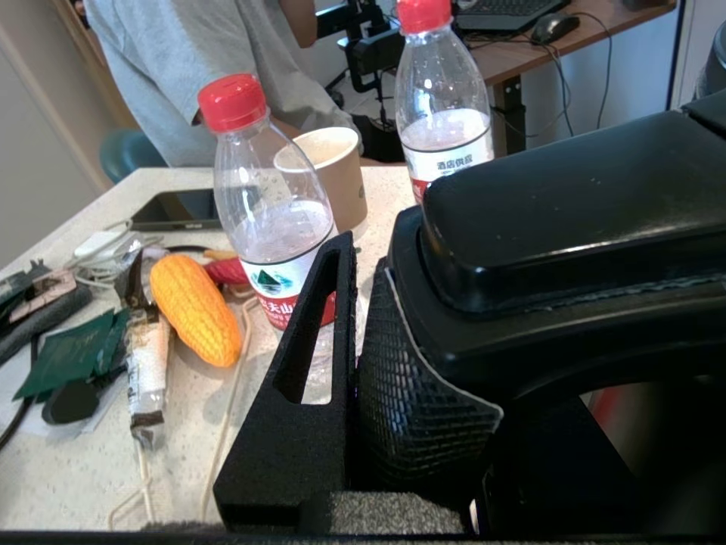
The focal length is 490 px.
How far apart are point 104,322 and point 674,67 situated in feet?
5.260

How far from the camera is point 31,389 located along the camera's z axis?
40.1cm

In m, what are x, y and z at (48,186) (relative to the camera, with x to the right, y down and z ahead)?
(-1.069, -0.291, 1.659)

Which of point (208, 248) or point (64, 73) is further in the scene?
point (64, 73)

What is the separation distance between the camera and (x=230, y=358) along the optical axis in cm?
37.5

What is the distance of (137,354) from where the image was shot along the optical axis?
1.237ft

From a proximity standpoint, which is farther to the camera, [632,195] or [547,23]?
[547,23]

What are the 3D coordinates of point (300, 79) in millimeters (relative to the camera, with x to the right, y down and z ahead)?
(-112, -347, 888)

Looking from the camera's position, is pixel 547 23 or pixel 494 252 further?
pixel 547 23

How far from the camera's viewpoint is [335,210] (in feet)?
1.516

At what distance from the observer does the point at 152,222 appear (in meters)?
0.609

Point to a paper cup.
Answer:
(328, 173)

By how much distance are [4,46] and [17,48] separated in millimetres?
44

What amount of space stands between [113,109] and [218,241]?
65.16 inches

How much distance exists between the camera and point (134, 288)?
45.9 centimetres

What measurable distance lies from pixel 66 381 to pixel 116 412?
5.2 centimetres

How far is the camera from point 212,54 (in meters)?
0.670

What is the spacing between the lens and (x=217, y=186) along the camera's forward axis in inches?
10.58
